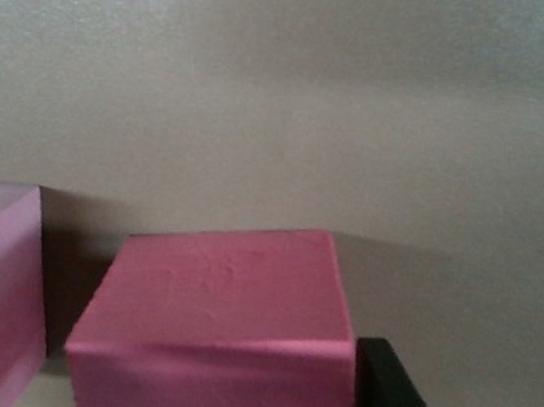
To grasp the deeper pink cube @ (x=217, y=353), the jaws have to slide right.
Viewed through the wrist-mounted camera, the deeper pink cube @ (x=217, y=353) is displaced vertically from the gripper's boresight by two centimetres up.
